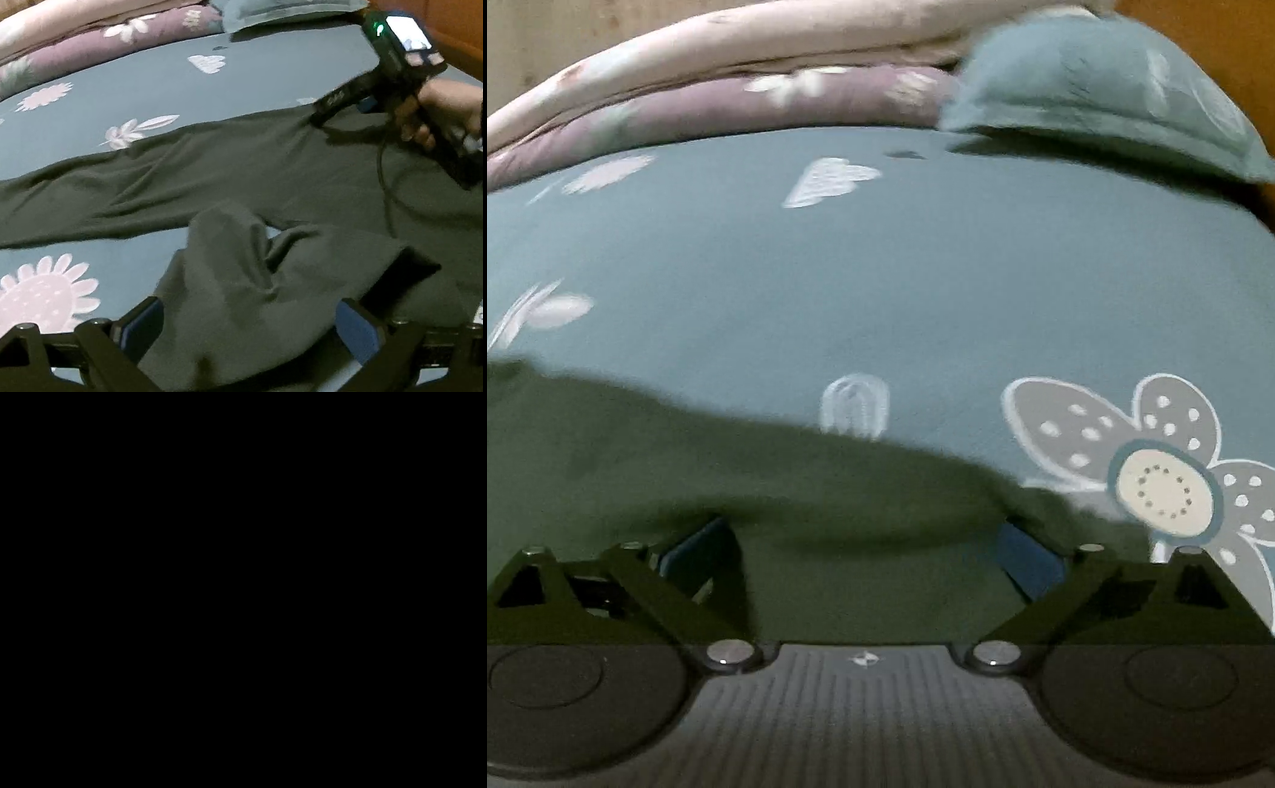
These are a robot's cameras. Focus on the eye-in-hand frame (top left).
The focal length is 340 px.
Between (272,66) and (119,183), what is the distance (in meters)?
0.417

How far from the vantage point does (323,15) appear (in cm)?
87.9

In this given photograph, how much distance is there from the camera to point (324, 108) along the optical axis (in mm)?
413

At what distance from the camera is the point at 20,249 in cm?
33.2

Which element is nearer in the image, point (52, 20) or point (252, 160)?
point (252, 160)

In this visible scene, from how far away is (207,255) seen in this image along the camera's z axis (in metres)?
0.257

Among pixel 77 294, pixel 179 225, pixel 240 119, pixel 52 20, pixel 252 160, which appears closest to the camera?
pixel 77 294

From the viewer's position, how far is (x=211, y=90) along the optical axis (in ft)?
1.893

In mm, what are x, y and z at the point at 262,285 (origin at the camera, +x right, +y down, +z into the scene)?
(16, 68, 251)

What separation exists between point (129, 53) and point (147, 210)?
2.202 feet

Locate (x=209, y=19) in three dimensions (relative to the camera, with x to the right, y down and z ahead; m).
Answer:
(-0.091, -0.504, 0.868)

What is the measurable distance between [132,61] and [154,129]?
15.92 inches

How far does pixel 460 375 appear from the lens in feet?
0.186

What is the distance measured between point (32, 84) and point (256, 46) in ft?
2.000

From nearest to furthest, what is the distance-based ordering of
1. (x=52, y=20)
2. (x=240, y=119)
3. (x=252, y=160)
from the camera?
(x=252, y=160), (x=240, y=119), (x=52, y=20)

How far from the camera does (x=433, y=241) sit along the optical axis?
0.289 m

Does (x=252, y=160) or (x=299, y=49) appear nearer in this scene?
(x=252, y=160)

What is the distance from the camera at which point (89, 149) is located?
474 mm

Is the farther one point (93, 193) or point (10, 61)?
point (10, 61)

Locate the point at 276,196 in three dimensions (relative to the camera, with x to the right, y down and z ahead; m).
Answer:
(0.035, 0.001, 0.345)

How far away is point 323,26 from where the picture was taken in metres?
0.894

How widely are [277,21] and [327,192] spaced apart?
2.271 feet

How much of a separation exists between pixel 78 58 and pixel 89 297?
0.754 m
